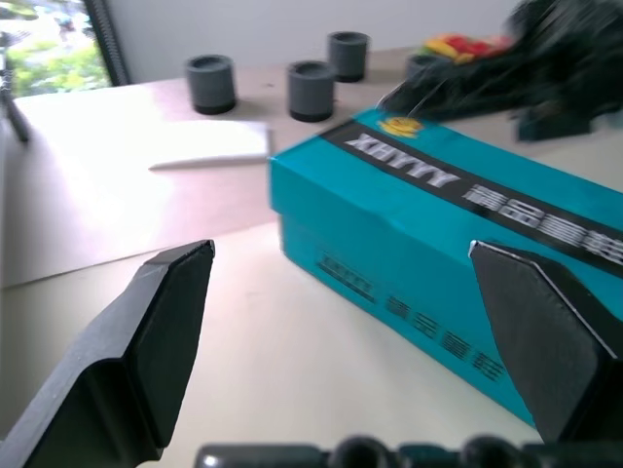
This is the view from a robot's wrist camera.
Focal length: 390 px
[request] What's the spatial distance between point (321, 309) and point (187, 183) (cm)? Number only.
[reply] 16.6
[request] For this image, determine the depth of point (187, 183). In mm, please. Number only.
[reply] 319
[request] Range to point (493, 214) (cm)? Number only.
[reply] 18.4
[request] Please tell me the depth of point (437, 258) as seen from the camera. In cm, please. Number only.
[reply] 16.9
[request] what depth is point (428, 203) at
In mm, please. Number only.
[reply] 189
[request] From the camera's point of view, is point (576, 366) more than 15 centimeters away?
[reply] no
